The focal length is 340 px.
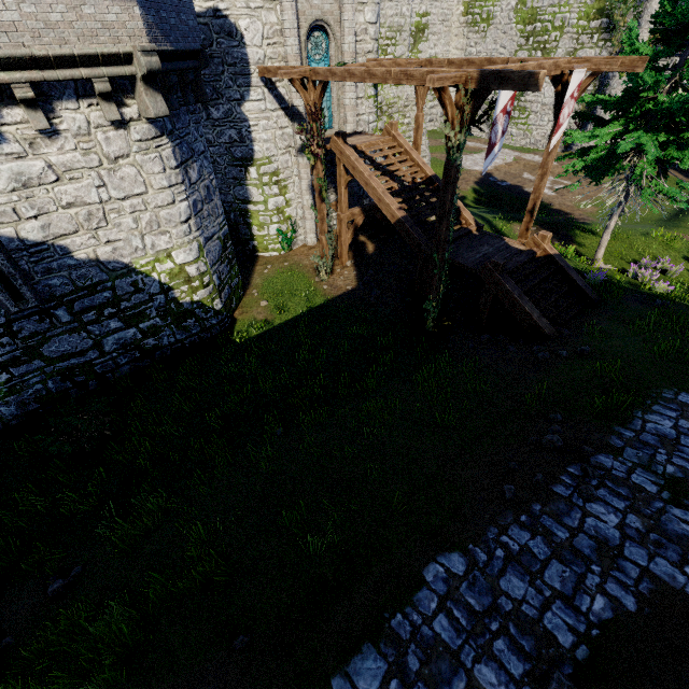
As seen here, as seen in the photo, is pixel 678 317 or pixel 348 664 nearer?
pixel 348 664

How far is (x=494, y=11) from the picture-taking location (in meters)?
29.8

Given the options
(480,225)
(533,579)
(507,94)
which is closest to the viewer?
(533,579)

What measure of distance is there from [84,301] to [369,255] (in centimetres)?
1207

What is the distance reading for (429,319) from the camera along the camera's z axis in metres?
11.7

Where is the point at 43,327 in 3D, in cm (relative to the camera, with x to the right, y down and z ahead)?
(-852, -47, 975)

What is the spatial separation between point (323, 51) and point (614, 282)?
50.7 feet

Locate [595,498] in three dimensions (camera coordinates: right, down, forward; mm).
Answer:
(3854, 2368, 5281)

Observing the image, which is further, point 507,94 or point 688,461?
point 507,94

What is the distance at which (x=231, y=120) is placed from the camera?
14523mm

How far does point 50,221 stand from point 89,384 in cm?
526

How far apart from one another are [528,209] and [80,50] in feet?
46.9

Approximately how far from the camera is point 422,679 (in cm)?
405

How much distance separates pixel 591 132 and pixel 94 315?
716 inches

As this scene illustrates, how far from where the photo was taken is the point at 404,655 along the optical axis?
13.9ft

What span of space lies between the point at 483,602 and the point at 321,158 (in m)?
13.9

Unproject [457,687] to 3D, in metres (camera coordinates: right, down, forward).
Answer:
(1.29, 3.94, 3.96)

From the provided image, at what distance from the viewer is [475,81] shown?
7.71 metres

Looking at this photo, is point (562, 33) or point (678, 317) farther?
point (562, 33)

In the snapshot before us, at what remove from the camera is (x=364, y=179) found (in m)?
13.6

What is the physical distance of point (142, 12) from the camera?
7758mm

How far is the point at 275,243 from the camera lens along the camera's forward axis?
18078mm

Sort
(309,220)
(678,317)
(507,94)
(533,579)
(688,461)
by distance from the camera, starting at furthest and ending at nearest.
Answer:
1. (309,220)
2. (678,317)
3. (507,94)
4. (688,461)
5. (533,579)
